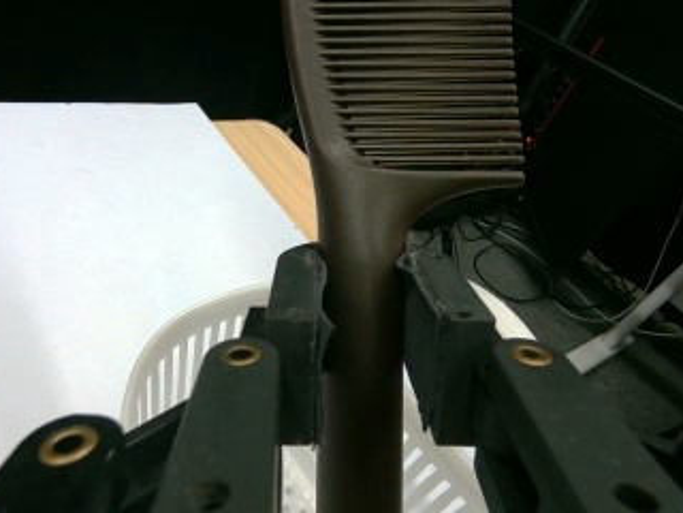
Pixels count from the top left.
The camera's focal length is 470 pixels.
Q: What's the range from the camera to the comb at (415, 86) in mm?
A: 99 mm
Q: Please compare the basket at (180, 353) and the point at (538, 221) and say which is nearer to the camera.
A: the basket at (180, 353)
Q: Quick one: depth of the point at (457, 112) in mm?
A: 100 mm
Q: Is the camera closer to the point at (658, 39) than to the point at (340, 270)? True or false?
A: false
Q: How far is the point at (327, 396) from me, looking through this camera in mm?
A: 93 mm
